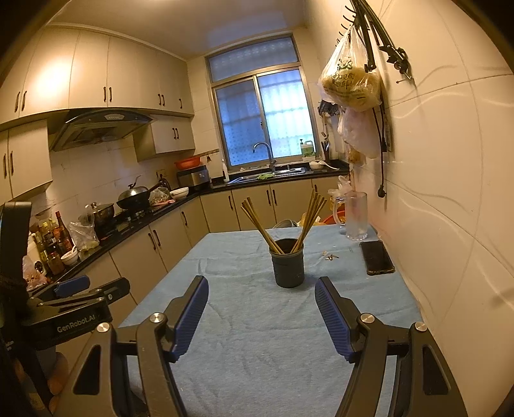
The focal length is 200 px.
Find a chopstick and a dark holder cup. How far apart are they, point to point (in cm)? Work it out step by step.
Chopstick: at (275, 246), depth ≈ 46.6 cm
Dark holder cup: at (288, 267), depth ≈ 43.8 cm
Gap in the image plane ≈ 5.1 cm
Depth gap = 46.6 - 43.8 = 2.8 cm
Straight-line distance = sqrt(gap in the image plane^2 + depth gap^2) = sqrt(5.1^2 + 2.8^2) = 5.8 cm
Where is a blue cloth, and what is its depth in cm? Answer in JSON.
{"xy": [261, 353], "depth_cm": 29.6}
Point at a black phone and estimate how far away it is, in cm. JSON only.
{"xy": [377, 259], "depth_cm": 46.3}
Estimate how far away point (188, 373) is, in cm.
26.0
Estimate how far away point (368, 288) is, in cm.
39.2
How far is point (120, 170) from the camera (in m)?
1.456
